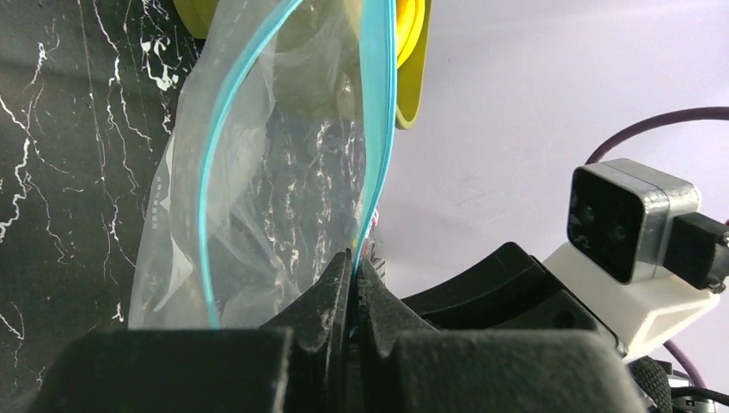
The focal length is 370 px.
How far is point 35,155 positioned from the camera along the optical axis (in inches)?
9.18

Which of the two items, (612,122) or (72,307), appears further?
(612,122)

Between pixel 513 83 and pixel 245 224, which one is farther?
pixel 513 83

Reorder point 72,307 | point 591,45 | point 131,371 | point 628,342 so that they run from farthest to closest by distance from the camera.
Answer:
1. point 591,45
2. point 72,307
3. point 628,342
4. point 131,371

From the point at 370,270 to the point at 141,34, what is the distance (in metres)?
0.298

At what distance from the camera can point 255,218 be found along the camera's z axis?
0.456m

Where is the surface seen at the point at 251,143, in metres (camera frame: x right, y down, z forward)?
(-0.126, -0.079, 0.439)

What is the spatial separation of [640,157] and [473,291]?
0.694 m

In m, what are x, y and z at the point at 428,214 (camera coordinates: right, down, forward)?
(0.158, 0.010, 0.834)

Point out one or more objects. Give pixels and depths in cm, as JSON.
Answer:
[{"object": "tub", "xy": [412, 70], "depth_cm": 48.1}]

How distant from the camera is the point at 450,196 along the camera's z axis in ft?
2.651

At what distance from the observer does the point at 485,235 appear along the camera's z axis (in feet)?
2.604

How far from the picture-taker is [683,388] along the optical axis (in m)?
0.219

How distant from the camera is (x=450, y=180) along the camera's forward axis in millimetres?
801

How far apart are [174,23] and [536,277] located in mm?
347

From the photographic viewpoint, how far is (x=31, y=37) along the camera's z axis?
0.228m

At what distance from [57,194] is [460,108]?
0.695m

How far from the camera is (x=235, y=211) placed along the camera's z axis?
0.422m
